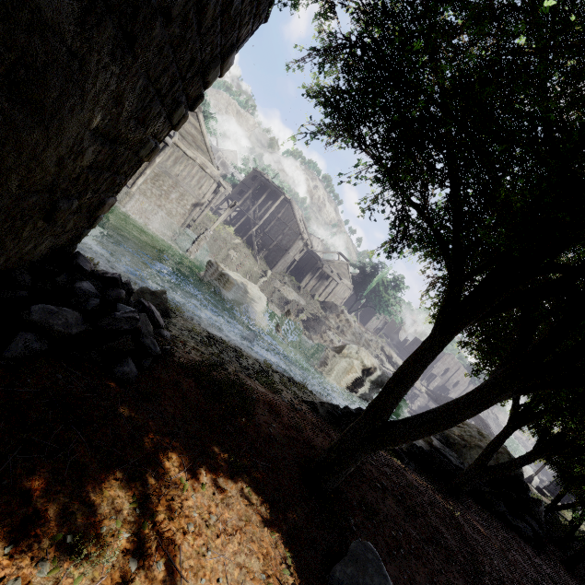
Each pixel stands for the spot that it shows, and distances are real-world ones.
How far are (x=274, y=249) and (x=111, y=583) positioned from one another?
131 ft

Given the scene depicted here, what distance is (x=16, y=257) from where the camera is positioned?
12.3 ft

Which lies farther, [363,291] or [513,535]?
[363,291]

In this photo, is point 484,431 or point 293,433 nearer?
point 293,433

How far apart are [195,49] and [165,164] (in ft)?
81.0

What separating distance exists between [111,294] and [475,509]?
14.6 meters

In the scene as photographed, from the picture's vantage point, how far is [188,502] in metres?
3.17

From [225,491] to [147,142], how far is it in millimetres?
5155

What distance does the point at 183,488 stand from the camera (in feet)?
10.6

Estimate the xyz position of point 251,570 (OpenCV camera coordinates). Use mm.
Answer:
(-426, 2869, 3031)

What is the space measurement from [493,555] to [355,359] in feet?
53.8

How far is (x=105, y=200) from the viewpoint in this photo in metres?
5.06

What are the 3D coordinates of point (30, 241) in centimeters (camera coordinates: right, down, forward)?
(-335, -65, 379)

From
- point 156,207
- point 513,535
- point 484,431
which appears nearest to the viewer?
point 513,535

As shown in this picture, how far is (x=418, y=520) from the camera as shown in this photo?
684cm

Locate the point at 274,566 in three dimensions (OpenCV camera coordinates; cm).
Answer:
(-19, 304, 326)

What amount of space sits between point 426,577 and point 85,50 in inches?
325

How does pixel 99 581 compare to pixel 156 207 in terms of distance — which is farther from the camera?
pixel 156 207

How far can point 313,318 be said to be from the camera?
129ft

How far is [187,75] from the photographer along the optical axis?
4.14 m

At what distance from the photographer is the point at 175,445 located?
3694 mm

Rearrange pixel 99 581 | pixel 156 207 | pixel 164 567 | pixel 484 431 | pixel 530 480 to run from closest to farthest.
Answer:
pixel 99 581 → pixel 164 567 → pixel 484 431 → pixel 156 207 → pixel 530 480

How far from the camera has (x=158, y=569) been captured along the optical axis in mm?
2467
